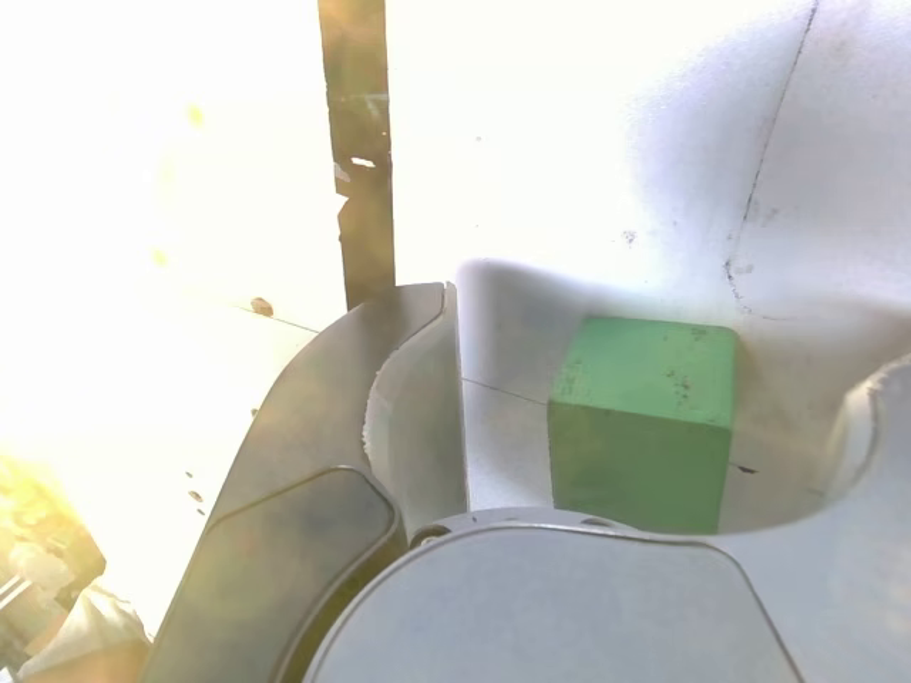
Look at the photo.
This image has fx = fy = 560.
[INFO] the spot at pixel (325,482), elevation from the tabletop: 100 mm.
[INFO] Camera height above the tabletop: 138 mm.
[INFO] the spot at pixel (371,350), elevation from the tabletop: 74 mm.
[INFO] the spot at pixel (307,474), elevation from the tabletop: 100 mm.
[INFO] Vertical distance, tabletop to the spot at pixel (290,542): 109 mm.
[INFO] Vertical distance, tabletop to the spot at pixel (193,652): 123 mm.
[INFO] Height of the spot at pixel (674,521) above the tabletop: 39 mm.
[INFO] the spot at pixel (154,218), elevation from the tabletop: 0 mm.
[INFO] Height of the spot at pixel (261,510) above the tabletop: 106 mm.
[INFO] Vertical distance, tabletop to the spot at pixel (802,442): 0 mm.
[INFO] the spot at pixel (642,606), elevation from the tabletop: 105 mm.
